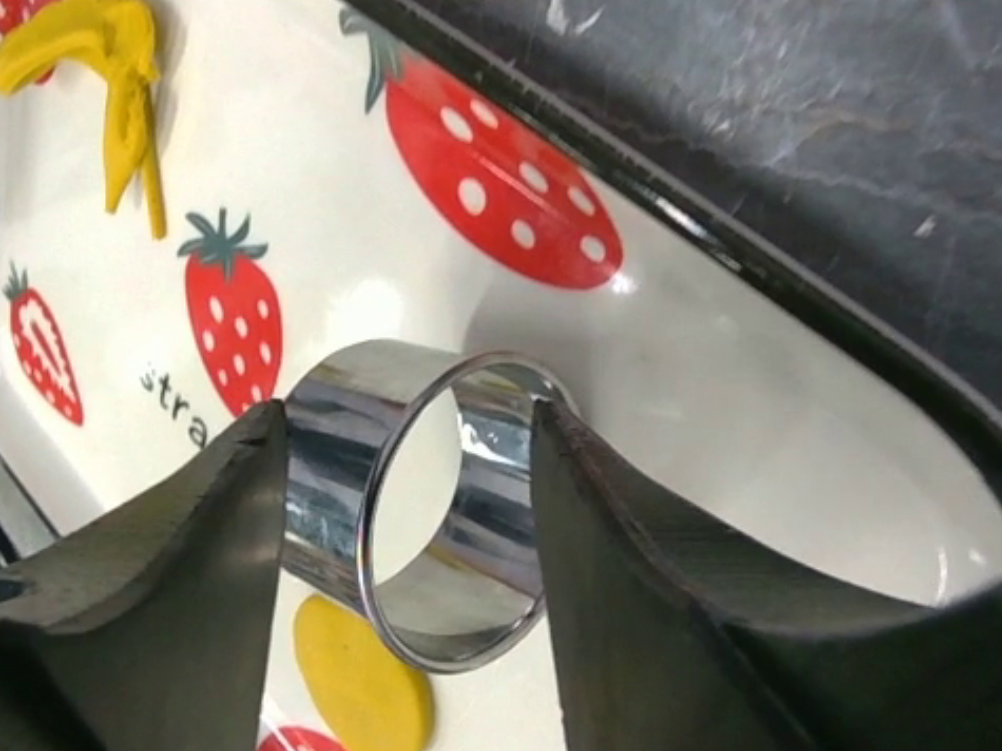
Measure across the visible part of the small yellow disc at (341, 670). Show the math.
True size ≈ 5.2 cm
Edges: (294, 628), (424, 745)
Size in the image = √((424 - 294)² + (745 - 628)²) = 175 px
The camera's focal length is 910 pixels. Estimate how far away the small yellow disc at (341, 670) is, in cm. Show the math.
Depth = focal length · true size / size in the image = 910 · 5.2 / 175 = 27.0 cm
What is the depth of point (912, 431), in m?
0.136
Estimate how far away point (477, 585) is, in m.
0.186
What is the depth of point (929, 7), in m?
0.132
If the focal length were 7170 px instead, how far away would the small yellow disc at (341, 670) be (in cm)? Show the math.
Depth = focal length · true size / size in the image = 7170 · 5.2 / 175 = 213.1 cm
